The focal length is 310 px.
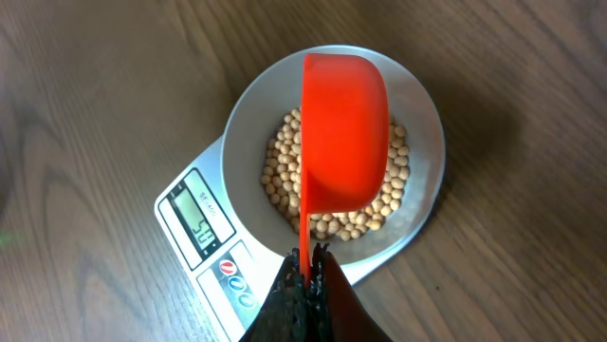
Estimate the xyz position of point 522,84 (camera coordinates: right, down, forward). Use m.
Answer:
(0.156, -0.060, 0.214)

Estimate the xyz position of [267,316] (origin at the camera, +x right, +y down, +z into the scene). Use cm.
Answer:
(-0.7, 3.0, 6.3)

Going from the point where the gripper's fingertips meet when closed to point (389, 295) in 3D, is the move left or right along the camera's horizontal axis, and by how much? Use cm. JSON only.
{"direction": "right", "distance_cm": 6.4}

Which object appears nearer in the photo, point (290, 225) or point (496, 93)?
point (290, 225)

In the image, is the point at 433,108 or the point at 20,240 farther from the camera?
the point at 20,240

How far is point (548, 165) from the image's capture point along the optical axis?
203mm

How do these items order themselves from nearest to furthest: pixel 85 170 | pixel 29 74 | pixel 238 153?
pixel 238 153, pixel 85 170, pixel 29 74

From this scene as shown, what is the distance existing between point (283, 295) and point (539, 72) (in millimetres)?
243

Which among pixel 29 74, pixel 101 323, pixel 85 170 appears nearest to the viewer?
pixel 101 323

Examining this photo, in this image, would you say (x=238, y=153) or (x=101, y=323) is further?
(x=101, y=323)

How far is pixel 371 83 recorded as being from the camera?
9.5 cm

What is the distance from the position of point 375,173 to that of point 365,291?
0.161 metres

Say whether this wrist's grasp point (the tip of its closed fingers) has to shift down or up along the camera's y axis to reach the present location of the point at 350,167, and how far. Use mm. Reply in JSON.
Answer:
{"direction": "up", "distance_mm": 35}

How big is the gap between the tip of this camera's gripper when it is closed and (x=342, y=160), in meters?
0.040

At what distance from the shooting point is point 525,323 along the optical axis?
7.62 inches

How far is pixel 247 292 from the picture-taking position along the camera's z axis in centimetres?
23.0

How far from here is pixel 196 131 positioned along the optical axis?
289 mm

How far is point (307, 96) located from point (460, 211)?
0.173 m

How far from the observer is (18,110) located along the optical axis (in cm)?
36.9

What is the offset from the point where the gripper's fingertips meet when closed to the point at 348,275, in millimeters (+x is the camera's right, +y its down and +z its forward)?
(33, 37, 113)

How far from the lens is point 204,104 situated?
0.291 metres

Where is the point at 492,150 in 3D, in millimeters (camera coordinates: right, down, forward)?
(134, -13, 214)

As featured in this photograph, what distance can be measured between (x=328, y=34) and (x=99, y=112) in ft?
0.840

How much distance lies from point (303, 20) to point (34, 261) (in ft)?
1.215

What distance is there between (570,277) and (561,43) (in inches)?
6.18

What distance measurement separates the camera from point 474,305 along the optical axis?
0.203m

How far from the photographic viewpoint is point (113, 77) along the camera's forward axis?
0.331 m
